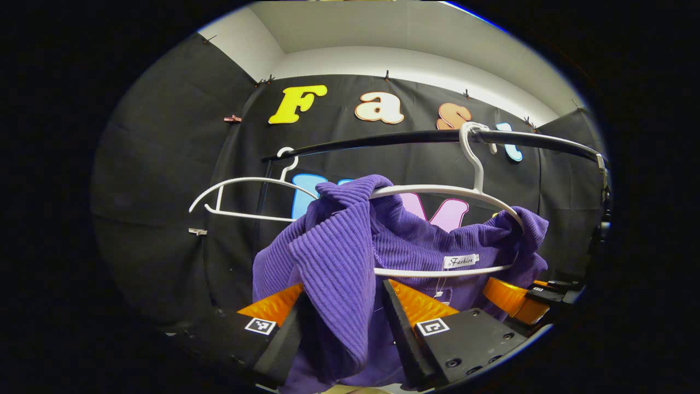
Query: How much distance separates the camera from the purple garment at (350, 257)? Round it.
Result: Approximately 4 inches.
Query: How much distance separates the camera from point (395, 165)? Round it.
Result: Approximately 27 inches.
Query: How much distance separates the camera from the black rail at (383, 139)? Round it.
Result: Approximately 9 inches.
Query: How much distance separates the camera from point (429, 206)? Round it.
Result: Approximately 26 inches.
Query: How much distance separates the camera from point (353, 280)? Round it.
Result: Approximately 3 inches.
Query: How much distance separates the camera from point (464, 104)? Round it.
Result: Approximately 26 inches.
